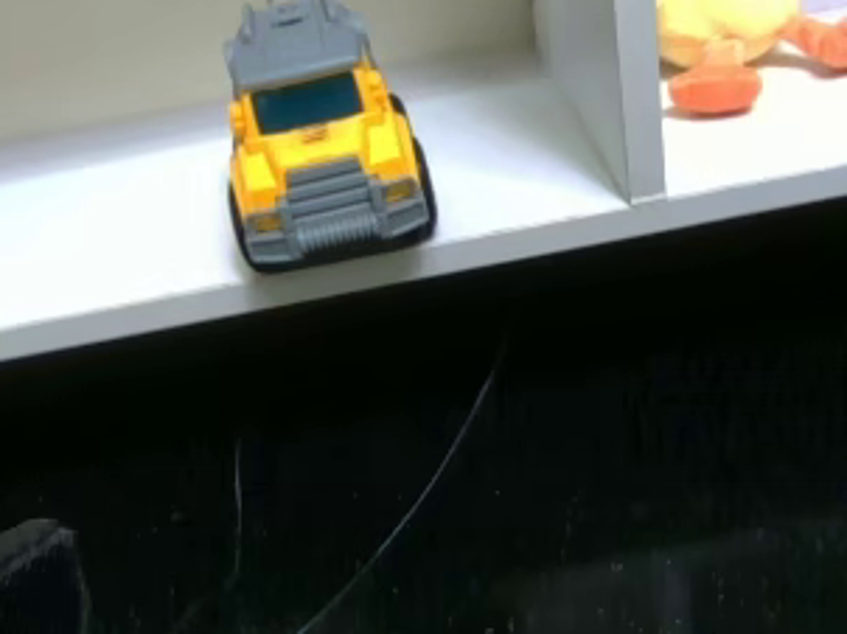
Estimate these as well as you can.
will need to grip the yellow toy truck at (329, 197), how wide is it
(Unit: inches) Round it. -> 2
